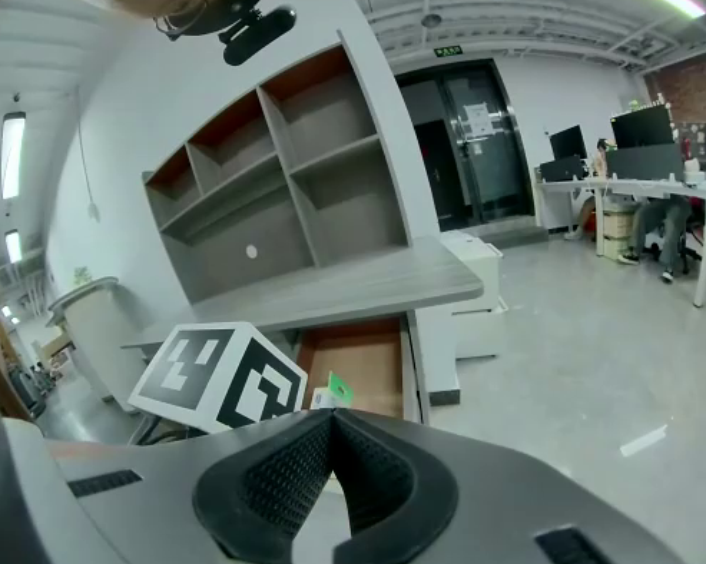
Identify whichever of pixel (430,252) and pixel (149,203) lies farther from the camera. pixel (149,203)
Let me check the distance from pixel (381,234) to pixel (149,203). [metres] 0.892m
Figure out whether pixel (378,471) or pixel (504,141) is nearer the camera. pixel (378,471)
